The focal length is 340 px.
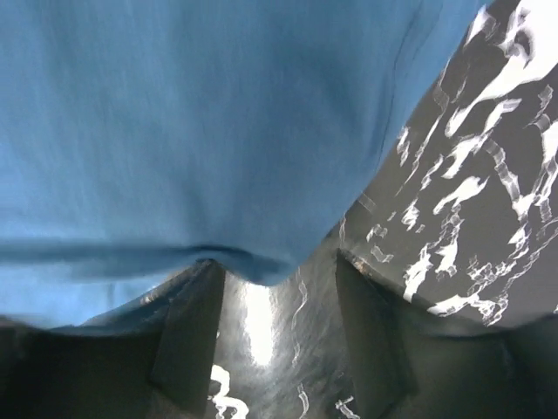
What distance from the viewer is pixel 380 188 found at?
145mm

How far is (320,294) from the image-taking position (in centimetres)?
17.4

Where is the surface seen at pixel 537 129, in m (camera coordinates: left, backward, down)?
(-0.105, -0.139, -0.034)

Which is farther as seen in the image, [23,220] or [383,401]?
[23,220]

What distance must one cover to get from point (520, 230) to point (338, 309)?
9.9cm

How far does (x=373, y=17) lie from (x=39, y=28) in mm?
98

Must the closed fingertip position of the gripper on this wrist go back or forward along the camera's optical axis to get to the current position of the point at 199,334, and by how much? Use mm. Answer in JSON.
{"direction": "back", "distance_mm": 44}

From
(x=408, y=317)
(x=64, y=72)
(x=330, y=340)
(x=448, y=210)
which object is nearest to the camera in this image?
(x=408, y=317)

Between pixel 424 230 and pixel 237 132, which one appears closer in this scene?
pixel 237 132

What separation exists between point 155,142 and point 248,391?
0.552 feet

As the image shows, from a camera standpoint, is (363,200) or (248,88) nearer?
(248,88)

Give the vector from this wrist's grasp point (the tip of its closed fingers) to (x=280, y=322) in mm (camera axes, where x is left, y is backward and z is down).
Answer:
(-1, -33, 39)

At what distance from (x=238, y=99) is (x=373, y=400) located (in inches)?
3.85

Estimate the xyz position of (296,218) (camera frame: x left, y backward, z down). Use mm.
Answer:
(-6, -137, 2)

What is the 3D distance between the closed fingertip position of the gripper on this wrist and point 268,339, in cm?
6.4

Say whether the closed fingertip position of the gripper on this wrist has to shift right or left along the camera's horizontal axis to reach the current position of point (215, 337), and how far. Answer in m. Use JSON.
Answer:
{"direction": "left", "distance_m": 0.024}

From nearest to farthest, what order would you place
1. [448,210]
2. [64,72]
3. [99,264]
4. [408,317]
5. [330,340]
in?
[408,317]
[64,72]
[99,264]
[448,210]
[330,340]

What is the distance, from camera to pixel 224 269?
148 millimetres

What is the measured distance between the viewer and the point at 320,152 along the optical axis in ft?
0.397

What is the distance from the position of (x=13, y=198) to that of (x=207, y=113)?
0.248 ft

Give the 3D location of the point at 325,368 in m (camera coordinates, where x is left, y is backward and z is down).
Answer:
(-0.027, -0.211, 0.097)

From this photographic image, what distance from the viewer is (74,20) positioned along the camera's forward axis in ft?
0.318

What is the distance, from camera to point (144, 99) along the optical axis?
11.0 cm

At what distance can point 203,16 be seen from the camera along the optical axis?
99mm

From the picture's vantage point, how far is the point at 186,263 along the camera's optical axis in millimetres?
140

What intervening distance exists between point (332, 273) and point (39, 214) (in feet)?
0.409

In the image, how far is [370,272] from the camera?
0.171 m
